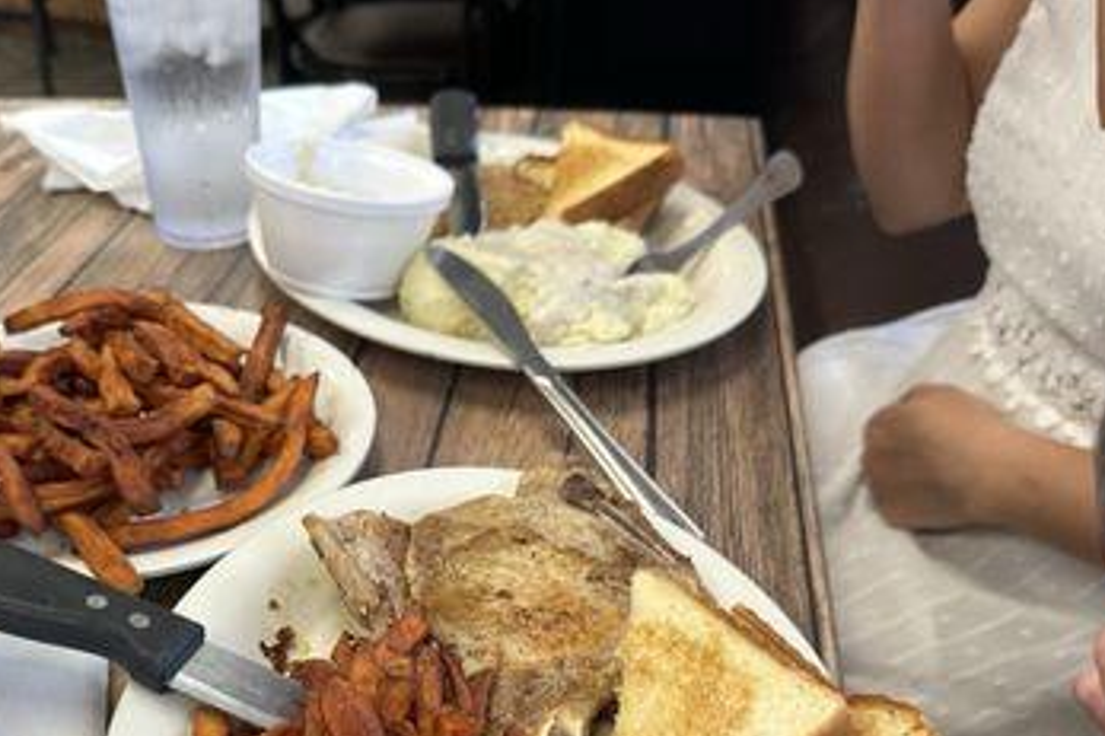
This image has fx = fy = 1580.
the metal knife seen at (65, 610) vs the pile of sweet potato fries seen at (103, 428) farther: the pile of sweet potato fries
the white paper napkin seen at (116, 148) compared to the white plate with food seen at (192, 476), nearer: the white plate with food
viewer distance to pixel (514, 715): 52cm
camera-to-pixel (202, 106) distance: 83cm
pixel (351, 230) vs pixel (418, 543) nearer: pixel (418, 543)
